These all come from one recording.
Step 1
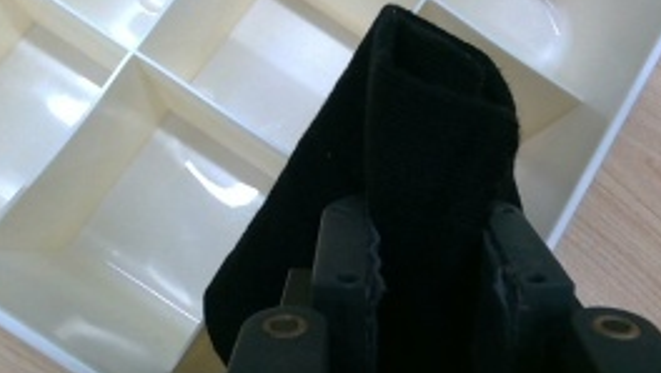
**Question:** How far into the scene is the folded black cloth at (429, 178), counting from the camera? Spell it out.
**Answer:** Three inches

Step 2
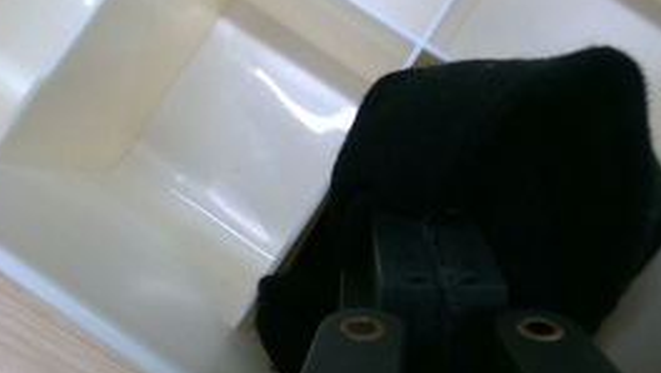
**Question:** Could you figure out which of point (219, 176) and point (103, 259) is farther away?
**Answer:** Point (219, 176)

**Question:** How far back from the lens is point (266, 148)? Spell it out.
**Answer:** Six inches

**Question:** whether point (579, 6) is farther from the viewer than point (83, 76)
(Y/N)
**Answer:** Y

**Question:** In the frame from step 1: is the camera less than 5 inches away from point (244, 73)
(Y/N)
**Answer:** N

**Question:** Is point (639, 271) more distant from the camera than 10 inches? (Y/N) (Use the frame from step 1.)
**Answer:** N

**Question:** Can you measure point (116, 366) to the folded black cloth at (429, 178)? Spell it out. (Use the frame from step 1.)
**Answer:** Three inches

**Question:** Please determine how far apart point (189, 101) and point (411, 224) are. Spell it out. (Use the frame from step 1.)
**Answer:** Four inches

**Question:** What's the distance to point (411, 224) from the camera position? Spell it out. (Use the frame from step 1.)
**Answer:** Four inches

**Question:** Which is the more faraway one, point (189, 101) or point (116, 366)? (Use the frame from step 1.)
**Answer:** Point (189, 101)

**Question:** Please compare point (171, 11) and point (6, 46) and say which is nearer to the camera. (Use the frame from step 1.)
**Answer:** Point (171, 11)

